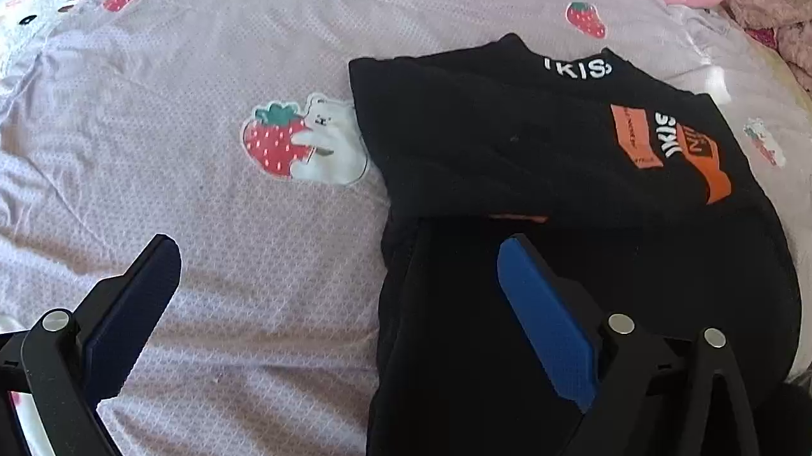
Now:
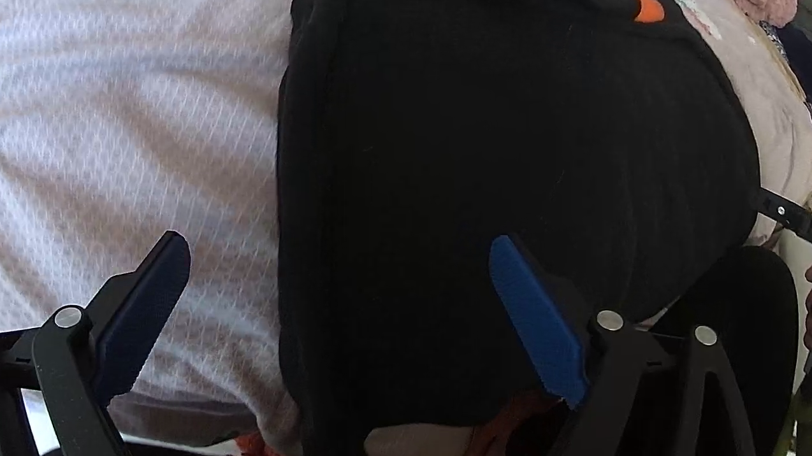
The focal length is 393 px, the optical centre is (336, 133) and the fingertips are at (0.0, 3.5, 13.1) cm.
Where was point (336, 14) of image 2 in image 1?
[420, 329]
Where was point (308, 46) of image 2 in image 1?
[395, 379]
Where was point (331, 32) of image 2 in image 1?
[415, 353]
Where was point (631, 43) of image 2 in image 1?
[697, 231]
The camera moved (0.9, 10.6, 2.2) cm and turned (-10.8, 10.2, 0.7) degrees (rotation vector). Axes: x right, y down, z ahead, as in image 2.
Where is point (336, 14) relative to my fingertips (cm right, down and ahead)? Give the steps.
Same point in image 1: (420, 329)
Lens distortion: too large to triangulate
Depth by eye ~ 15.7 cm
Right of the camera = (x - centre x) * depth / focal length = (336 - 336) * 15.7 / 393 = 0.0 cm
Down from the camera = (y - centre y) * depth / focal length = (14 - 133) * 15.7 / 393 = -4.8 cm
From the fingertips = (right, down, depth) - fingertips = (0.0, -4.8, 15.7) - (0.0, 3.5, 13.1) = (0.0, -8.3, 2.6) cm
Between the fingers? no
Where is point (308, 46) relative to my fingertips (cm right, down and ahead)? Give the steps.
Same point in image 1: (395, 379)
Lens distortion: too large to triangulate
Depth by eye ~ 13.8 cm
Right of the camera = (x - centre x) * depth / focal length = (308 - 336) * 13.8 / 393 = -1.0 cm
Down from the camera = (y - centre y) * depth / focal length = (46 - 133) * 13.8 / 393 = -3.1 cm
From the fingertips = (right, down, depth) - fingertips = (-1.0, -3.1, 13.8) - (0.0, 3.5, 13.1) = (-1.0, -6.6, 0.7) cm
Between the fingers? no
